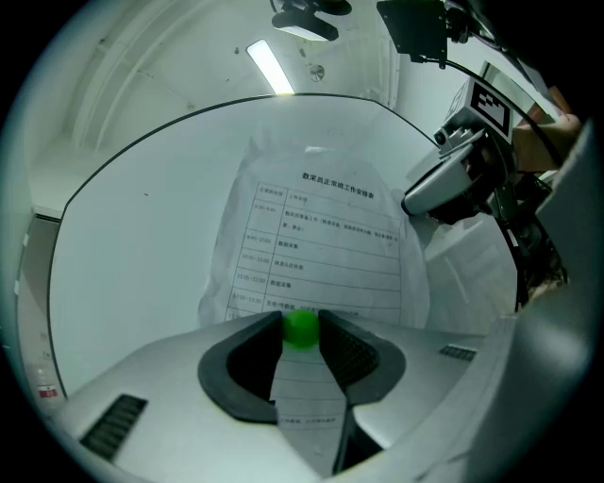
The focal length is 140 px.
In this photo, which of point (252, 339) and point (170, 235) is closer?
point (252, 339)

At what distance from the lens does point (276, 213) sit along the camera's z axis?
5.56 inches

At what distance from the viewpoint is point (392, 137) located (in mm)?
283

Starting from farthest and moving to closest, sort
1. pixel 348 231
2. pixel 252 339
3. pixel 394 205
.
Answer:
pixel 394 205, pixel 348 231, pixel 252 339

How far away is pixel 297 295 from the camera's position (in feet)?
0.387

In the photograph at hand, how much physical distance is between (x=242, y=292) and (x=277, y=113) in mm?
355

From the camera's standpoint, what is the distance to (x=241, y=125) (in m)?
0.217

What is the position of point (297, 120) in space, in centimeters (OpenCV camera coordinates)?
(-0.9, -25.2, 24.4)

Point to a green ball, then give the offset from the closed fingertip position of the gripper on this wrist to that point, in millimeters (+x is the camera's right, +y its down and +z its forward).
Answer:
(300, 326), offset (-9, 20, 0)

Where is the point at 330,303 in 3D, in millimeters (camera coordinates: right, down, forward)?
(25, 55, 119)

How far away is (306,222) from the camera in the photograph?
0.465 ft

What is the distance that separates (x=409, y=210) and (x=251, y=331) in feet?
0.633

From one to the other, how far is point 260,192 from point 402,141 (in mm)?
406

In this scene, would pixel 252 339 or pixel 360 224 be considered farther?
pixel 360 224

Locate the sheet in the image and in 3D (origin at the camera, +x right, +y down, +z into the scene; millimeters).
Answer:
(321, 240), at (19, -1, 138)

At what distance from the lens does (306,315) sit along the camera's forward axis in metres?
0.114

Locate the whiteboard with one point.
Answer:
(131, 246)

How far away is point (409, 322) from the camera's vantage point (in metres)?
0.129

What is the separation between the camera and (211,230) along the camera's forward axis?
132mm

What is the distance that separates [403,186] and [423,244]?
105 millimetres
